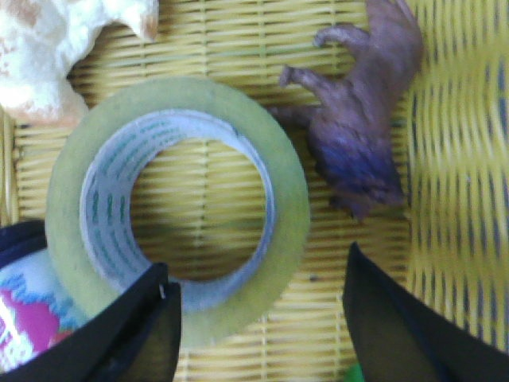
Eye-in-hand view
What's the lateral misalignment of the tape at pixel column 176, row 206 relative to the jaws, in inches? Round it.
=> Left by 2 inches.
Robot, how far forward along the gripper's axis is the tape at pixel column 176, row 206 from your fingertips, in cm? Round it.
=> 10 centimetres.
